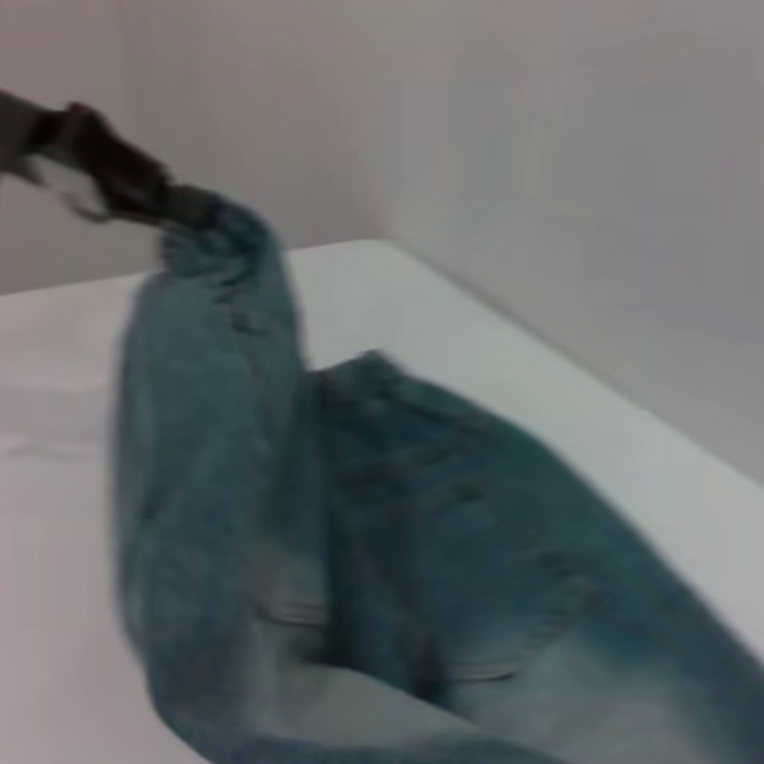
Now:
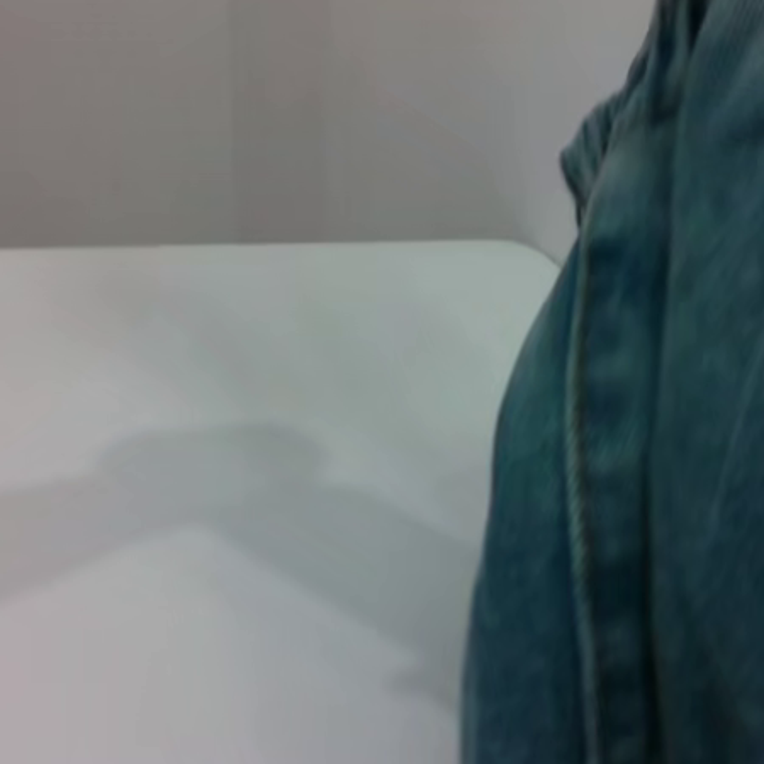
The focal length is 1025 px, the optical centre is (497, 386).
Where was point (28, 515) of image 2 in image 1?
[44, 466]
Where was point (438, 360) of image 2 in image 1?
[323, 337]
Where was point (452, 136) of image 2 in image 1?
[325, 172]
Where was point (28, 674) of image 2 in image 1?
[62, 546]
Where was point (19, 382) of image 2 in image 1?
[20, 391]
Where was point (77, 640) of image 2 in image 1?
[90, 526]
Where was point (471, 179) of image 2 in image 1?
[345, 203]
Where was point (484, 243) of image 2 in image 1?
[359, 251]
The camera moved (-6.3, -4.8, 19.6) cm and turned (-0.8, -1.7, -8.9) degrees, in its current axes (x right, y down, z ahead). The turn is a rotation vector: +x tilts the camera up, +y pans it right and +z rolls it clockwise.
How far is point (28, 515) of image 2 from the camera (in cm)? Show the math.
Match in image 1: (44, 466)
Lens distortion: small
Without the rotation = (44, 466) rotated by (0.8, 1.7, 8.9) degrees = (74, 383)
Disparity in y = 383 - 515 = -132 px
Pixels from centre = 383 - 386 = -3 px
Depth = (focal length * move down - pixels from centre * move ahead) / disparity = (1025 * (-4.8) - (-3) * 19.6) / (-132) = (-4920 - (-58.8)) / (-132) = -4861.2 / (-132) = 36.8 cm
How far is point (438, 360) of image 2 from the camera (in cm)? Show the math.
Match in image 1: (323, 337)
Lens distortion: small
Without the rotation = (323, 337) rotated by (0.8, 1.7, 8.9) degrees = (365, 299)
Disparity in x = 365 - 438 = -73 px
Pixels from centre = 365 - 497 = -132 px
Depth = (focal length * move right - pixels from centre * move ahead) / disparity = (1025 * (-6.3) - (-132) * 19.6) / (-73) = (-6457.5 - (-2587.2)) / (-73) = -3870.3 / (-73) = 53.0 cm
